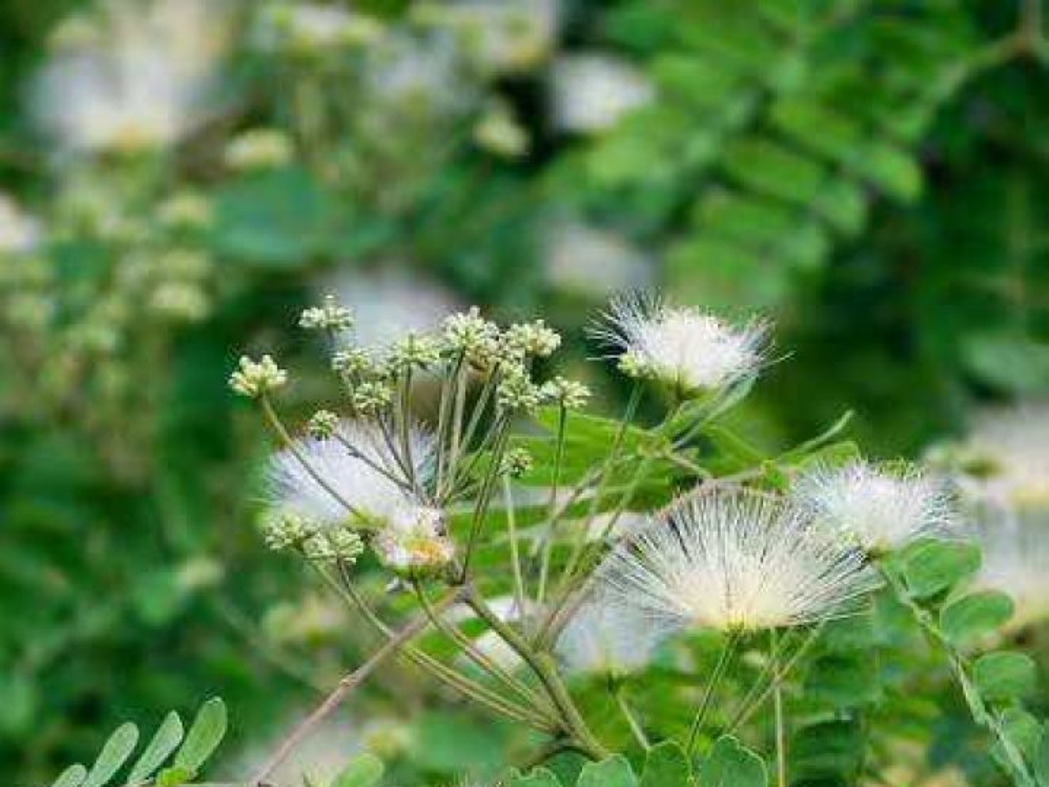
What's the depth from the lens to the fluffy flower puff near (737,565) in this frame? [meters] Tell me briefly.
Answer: Approximately 0.863 m.
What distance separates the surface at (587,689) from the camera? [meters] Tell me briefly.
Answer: The depth is 0.968 m.
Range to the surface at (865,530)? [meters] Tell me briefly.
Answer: The camera is 0.869 m from the surface at (865,530).
